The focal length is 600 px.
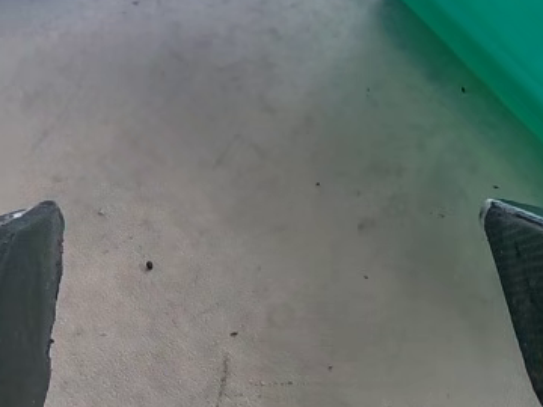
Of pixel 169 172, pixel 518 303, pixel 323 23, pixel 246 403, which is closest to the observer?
pixel 518 303

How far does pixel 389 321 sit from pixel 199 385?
4.7 centimetres

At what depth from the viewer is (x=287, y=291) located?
0.148 metres

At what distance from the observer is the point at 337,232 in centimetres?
15.8

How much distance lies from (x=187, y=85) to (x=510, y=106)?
3.49 inches

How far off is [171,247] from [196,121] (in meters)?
0.041

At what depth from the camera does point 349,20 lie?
198mm

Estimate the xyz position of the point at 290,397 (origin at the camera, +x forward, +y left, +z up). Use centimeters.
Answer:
(13.7, -0.4, -4.3)

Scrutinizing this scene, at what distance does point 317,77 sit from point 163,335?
0.091 metres

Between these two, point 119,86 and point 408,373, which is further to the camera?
point 119,86

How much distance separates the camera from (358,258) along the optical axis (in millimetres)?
155

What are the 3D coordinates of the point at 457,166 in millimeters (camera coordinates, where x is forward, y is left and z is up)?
(172, -52, 11)

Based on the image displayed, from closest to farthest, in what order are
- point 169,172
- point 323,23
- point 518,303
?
point 518,303 → point 169,172 → point 323,23

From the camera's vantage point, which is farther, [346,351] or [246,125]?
[246,125]

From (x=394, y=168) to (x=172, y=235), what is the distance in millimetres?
65

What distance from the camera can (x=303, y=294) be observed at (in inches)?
5.85

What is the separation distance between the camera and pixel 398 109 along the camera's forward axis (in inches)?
7.13

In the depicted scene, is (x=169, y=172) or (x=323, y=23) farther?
(x=323, y=23)

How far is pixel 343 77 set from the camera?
0.185m

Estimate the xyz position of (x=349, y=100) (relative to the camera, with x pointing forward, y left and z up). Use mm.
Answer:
(181, -23, 31)

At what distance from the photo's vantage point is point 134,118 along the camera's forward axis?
0.168 metres

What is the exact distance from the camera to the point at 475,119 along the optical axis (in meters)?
0.182

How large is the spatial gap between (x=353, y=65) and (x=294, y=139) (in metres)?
0.036
